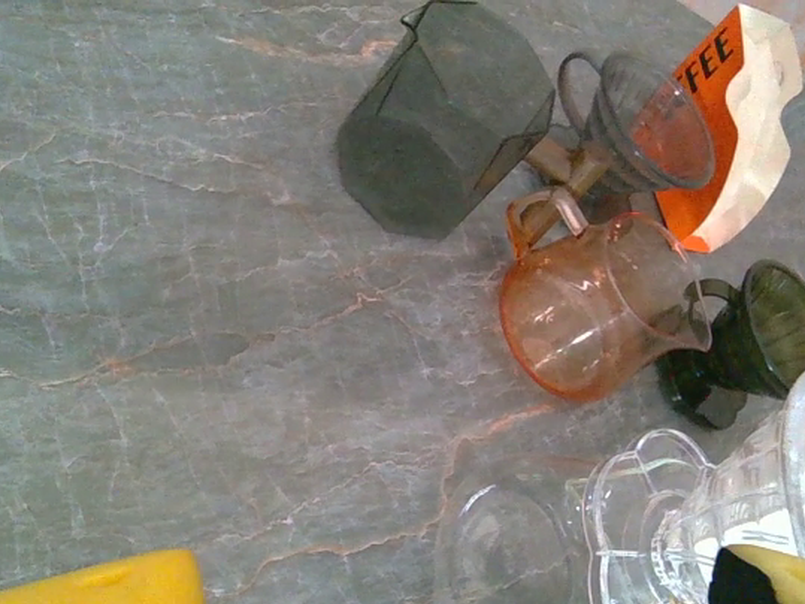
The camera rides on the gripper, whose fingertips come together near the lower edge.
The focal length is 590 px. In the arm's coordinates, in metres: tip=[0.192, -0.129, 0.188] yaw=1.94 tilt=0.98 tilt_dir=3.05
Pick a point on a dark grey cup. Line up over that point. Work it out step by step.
Dark grey cup: at (441, 121)
Spot straight below the gripper: (216, 593)
Offset right in the picture ≈ 0.057 m
Offset up in the picture ≈ 0.205 m
Picture right, in the arm's axes = (cos(yaw), sin(yaw)) = (cos(1.94), sin(1.94)) = (-0.361, 0.933)
Picture up, in the arm's axes = (-sin(yaw), cos(yaw)) = (-0.933, -0.361)
Move = offset right * picture right + offset up * picture up = 0.057 * (-0.361, 0.933) + 0.205 * (-0.933, -0.361) = (-0.212, -0.021) m
New position = tip + move = (0.192, -0.129) + (-0.212, -0.021) = (-0.020, -0.150) m
Distance to move = sqrt((-0.212)^2 + (-0.021)^2) = 0.213 m
Lined up before moving (within 0.02 m)? 0.213 >= 0.02, so no
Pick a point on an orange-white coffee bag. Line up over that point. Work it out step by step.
Orange-white coffee bag: at (722, 127)
Spot straight below the gripper: (216, 593)
Offset right in the picture ≈ 0.298 m
Offset up in the picture ≈ 0.318 m
Picture right, in the arm's axes = (cos(yaw), sin(yaw)) = (cos(1.94), sin(1.94)) = (-0.361, 0.933)
Picture up, in the arm's axes = (-sin(yaw), cos(yaw)) = (-0.933, -0.361)
Move = offset right * picture right + offset up * picture up = 0.298 * (-0.361, 0.933) + 0.318 * (-0.933, -0.361) = (-0.404, 0.163) m
New position = tip + move = (0.192, -0.129) + (-0.404, 0.163) = (-0.212, 0.034) m
Distance to move = sqrt((-0.404)^2 + 0.163^2) = 0.436 m
Lined up before moving (within 0.02 m)? 0.436 >= 0.02, so no
